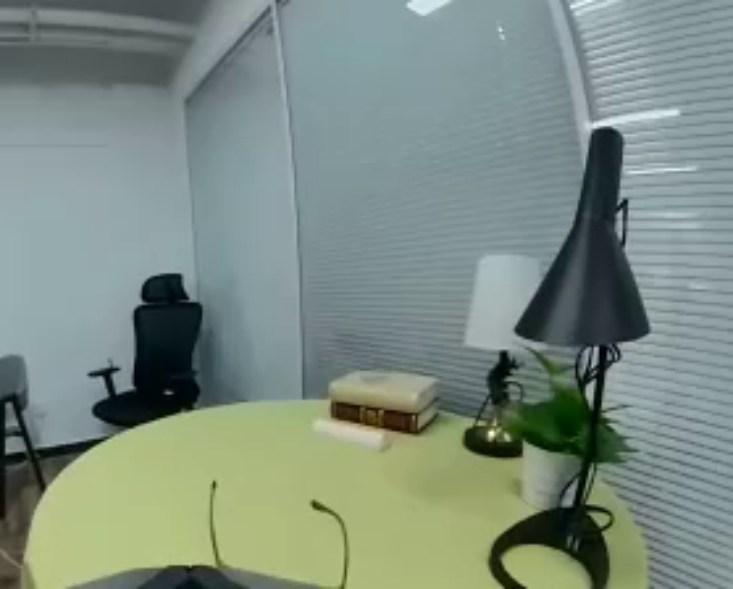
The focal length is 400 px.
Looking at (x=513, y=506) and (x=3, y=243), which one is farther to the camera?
(x=3, y=243)

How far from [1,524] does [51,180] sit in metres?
2.188

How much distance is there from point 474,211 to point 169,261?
2.148 meters

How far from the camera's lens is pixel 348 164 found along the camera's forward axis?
60.60 inches

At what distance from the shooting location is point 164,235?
256.2cm

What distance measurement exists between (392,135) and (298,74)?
0.641 m

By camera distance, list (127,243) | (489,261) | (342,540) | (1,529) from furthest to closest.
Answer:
(127,243) → (1,529) → (489,261) → (342,540)

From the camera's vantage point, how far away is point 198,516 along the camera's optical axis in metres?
0.493

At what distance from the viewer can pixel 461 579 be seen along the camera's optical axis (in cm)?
42.7

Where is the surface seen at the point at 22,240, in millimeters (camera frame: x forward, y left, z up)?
(1879, 2089, 444)

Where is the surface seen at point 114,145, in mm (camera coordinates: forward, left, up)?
(2354, 1641, 1125)

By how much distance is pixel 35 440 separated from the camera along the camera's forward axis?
181.5 cm

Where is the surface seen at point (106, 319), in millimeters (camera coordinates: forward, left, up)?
(2237, 1683, -124)

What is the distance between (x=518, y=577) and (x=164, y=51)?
10.416ft

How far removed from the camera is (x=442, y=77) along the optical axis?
1.240 meters

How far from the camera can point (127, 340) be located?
91.78 inches

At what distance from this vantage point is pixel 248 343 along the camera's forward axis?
2135 millimetres

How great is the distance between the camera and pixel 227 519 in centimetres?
49.8

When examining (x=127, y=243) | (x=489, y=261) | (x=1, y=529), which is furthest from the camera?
(x=127, y=243)

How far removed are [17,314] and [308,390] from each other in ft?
6.275

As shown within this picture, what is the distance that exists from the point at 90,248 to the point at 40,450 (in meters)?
1.453

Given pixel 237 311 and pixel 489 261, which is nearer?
pixel 489 261

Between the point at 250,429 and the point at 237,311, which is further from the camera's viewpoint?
the point at 237,311
